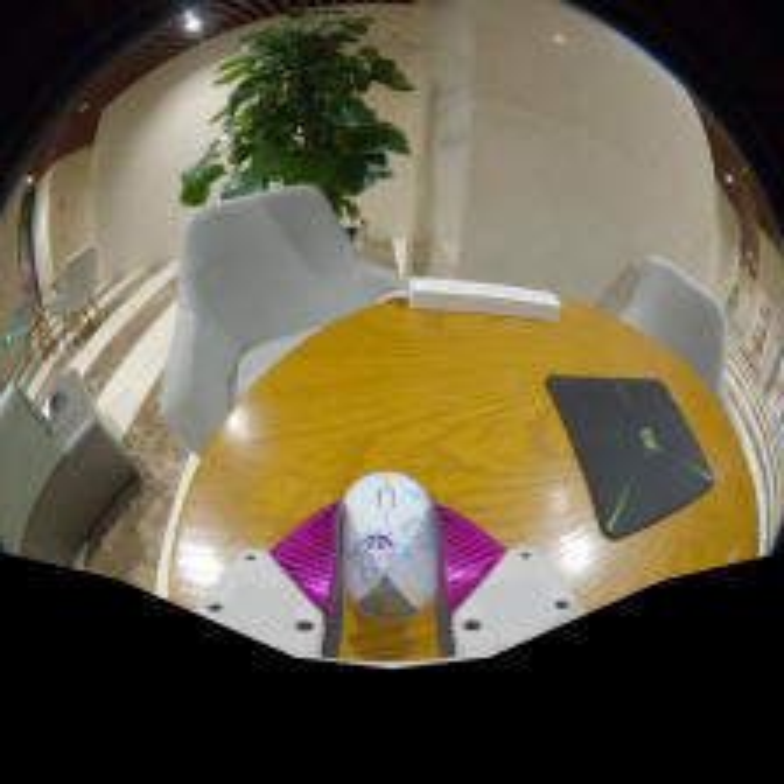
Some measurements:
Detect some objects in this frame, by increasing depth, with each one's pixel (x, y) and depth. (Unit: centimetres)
1. white power strip: [446, 295], 40.4 cm
2. gray chair: [260, 271], 80.0 cm

